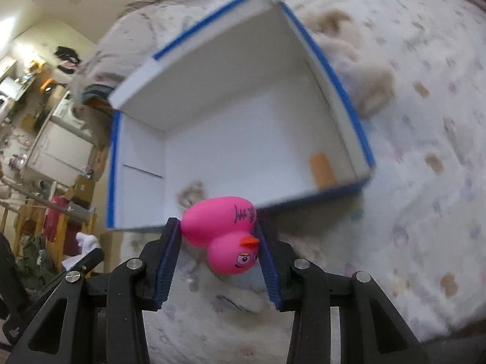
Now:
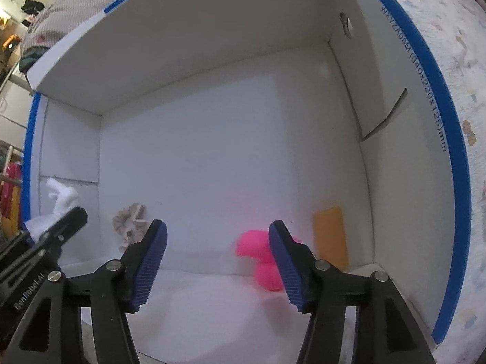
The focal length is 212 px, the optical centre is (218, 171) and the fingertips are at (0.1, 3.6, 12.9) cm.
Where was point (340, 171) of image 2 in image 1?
[321, 134]
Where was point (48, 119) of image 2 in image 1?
[128, 130]
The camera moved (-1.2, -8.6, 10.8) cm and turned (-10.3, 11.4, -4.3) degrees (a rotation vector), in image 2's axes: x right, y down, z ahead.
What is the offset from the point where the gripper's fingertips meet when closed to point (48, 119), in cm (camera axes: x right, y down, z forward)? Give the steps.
Match in image 1: (128, 130)
Lens distortion: too large to triangulate
Depth by eye: about 19.7 cm
Right of the camera: about -21.6 cm
Down from the camera: about -6.6 cm
Offset = (right, down, depth) - fingertips = (-21.6, -6.6, 19.7) - (0.1, 3.6, 12.9) = (-21.7, -10.2, 6.8) cm
Between the fingers? no
